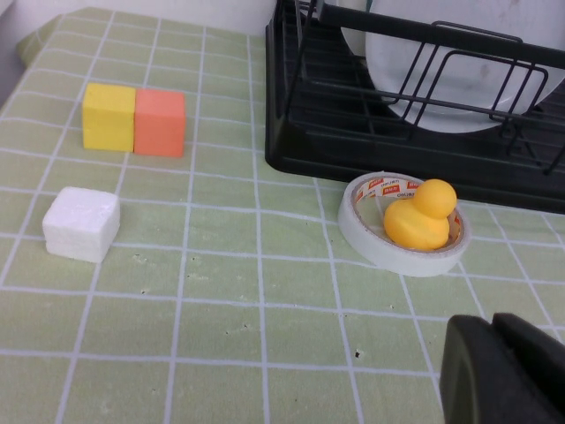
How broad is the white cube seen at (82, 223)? 0.045 m
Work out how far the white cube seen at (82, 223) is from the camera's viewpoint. 0.321 m
